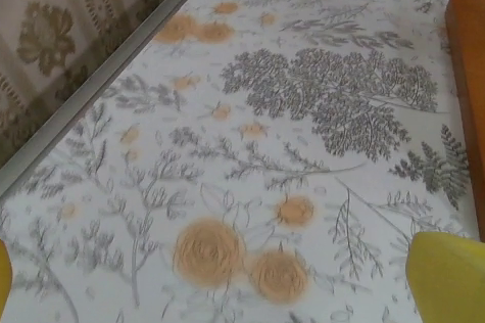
Q1. Sideways adjustment for the wooden board at column 484, row 25, in inches? Return JSON. Positive means right.
A1. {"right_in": 8.1}

Q2. Along the tool's pointing axis, how far past the tip is the wooden board at column 484, row 25, in inches? Return JSON.
A2. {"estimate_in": 8.6}

